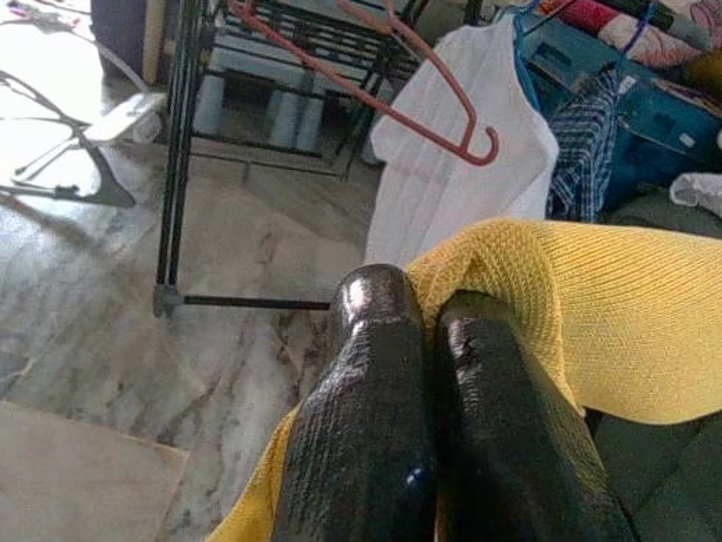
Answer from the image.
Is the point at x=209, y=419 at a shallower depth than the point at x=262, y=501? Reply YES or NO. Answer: NO
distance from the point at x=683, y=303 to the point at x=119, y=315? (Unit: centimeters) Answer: 113.5 cm
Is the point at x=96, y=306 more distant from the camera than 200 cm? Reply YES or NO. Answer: NO
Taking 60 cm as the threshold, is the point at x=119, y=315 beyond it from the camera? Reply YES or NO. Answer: YES
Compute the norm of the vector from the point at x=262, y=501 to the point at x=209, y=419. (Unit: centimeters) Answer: 95.8 cm
